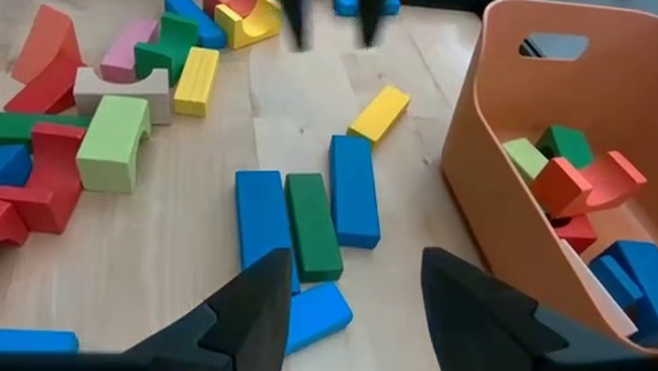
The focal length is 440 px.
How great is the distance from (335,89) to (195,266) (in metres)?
0.21

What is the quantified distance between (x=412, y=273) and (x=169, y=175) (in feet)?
0.55

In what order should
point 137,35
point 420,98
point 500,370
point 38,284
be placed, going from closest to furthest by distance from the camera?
point 500,370 → point 38,284 → point 137,35 → point 420,98

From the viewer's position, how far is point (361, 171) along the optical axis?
302mm

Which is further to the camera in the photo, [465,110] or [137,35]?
[137,35]

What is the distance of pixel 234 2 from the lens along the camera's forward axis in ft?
1.37

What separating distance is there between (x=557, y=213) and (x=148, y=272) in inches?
9.97

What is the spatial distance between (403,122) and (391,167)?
2.26 inches

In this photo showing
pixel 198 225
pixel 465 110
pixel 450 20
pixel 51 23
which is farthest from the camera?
pixel 450 20

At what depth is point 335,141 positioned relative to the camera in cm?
31.6

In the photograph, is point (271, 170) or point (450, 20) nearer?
point (271, 170)

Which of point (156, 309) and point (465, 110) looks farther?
point (465, 110)

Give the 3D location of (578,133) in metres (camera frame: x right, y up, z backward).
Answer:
(0.199, 0.041, -0.351)

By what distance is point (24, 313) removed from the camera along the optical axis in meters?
0.21

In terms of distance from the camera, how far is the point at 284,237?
0.25 m

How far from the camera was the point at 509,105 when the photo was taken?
0.35m

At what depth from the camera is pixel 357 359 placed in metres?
0.23

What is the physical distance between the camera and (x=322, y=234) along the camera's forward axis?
26.0 centimetres

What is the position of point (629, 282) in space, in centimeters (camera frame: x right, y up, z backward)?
(17.5, -5.7, -25.7)

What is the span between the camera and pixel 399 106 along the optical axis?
1.190 feet

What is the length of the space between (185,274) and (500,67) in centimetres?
26.1

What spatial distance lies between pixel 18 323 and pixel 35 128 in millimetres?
113

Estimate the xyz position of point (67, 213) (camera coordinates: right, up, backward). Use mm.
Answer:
(-150, -16, -243)
